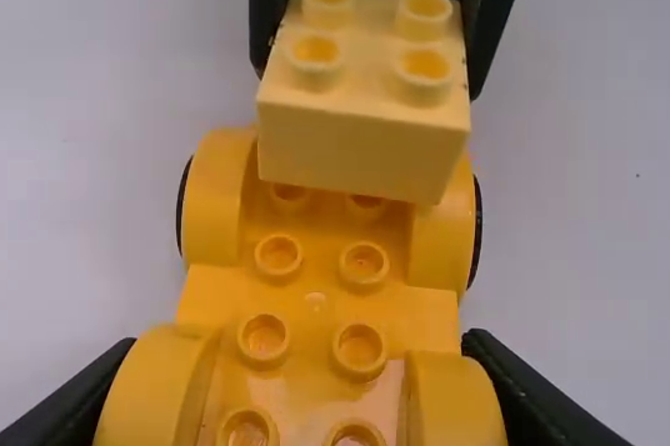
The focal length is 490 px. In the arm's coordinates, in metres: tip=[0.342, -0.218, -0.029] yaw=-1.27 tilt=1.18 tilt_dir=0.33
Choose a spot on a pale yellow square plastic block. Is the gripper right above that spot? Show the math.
Pale yellow square plastic block: at (364, 105)
Where the gripper would land: (300, 361)
Error right in the image ≈ 0.014 m
Error up in the image ≈ 0.021 m
Image right, in the arm's axes = (cos(yaw), sin(yaw)) = (cos(-1.27), sin(-1.27)) = (0.296, -0.955)
Image up, in the arm's axes = (-sin(yaw), cos(yaw)) = (0.955, 0.296)
Move = error right × image right + error up × image up = 0.014 × (0.296, -0.955) + 0.021 × (0.955, 0.296) = (0.024, -0.007) m
Target = tip + move = (0.342, -0.218) + (0.024, -0.007) = (0.366, -0.225) m
Distance to move = √(0.024² + (-0.007)²) = 0.025 m
Lined up (within 0.02 m)? 0.025 ≥ 0.02, so no
